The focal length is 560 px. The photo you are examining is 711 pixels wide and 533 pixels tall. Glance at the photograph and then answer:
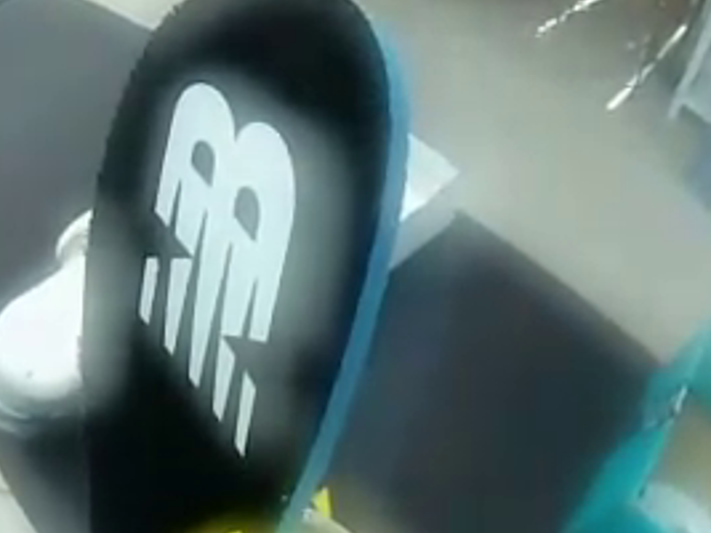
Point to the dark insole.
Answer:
[240, 270]

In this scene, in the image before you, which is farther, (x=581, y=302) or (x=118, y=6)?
(x=118, y=6)

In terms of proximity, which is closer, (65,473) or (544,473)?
(65,473)

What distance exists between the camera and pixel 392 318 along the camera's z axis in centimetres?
69.9

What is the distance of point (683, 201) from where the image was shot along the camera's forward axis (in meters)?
2.146

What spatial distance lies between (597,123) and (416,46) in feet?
3.090

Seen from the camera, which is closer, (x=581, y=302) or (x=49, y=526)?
(x=49, y=526)

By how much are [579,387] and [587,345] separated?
6.7cm

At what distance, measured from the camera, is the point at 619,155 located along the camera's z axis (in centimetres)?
227.3

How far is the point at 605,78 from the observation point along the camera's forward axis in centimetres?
268.8

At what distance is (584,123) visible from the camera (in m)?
2.390

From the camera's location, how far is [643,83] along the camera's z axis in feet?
8.873

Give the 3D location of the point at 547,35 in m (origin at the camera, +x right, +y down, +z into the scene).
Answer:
(1.122, -1.316, 2.895)

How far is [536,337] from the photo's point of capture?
70.3cm

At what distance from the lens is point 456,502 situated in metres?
0.563

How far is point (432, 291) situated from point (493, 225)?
128.4cm

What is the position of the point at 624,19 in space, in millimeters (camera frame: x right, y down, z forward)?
(1865, -1684, 3247)

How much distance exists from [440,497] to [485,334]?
22.0 centimetres
